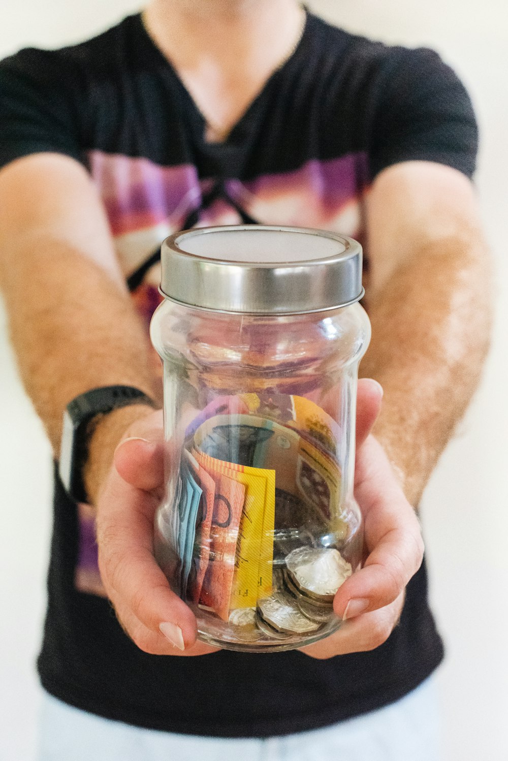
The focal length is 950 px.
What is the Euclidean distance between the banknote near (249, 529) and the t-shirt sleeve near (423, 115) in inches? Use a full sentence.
A string stretched from the banknote near (249, 529) to the t-shirt sleeve near (423, 115) would measure 20 inches.

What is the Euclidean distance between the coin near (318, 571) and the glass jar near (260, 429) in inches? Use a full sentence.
A string stretched from the coin near (318, 571) to the glass jar near (260, 429) would measure 3 inches.

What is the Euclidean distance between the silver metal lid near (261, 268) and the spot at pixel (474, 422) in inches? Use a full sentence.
A string stretched from the silver metal lid near (261, 268) to the spot at pixel (474, 422) would measure 27 inches.

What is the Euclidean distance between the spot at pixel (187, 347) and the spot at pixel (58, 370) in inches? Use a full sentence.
A string stretched from the spot at pixel (187, 347) to the spot at pixel (58, 370) would measure 11 inches.

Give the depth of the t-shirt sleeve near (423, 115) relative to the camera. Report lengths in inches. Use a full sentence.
The camera is separated from the t-shirt sleeve near (423, 115) by 32 inches.

